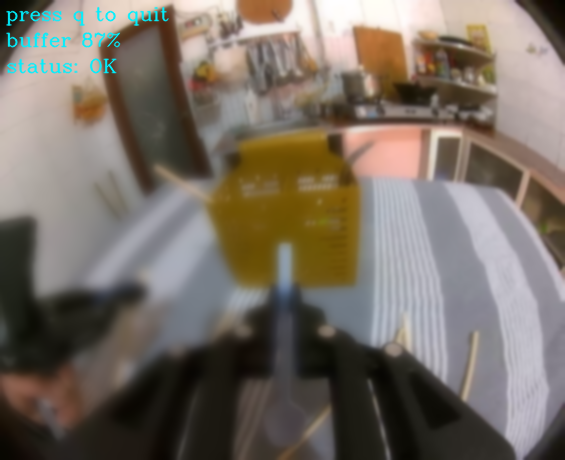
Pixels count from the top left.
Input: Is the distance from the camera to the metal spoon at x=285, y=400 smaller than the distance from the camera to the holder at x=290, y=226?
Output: Yep
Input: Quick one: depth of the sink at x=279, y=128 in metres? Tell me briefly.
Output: Looks like 1.103 m.
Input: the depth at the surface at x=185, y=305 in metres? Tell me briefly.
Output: Maybe 0.272 m.
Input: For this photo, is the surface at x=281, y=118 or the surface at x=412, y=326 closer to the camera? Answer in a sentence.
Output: The surface at x=412, y=326 is closest.
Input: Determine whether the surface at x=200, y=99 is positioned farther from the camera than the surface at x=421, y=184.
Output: Yep
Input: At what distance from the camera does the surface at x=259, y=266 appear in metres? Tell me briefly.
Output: Close to 0.258 m.
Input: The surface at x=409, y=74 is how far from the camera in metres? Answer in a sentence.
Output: I'd estimate 1.154 m.
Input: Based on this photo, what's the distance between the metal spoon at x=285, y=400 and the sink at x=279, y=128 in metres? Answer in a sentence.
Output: It comes to 1.208 m.
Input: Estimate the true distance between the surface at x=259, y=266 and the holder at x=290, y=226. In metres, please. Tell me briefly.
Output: ~0.069 m
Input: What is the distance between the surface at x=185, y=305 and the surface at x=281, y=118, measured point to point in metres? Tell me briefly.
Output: Roughly 1.312 m in a straight line.
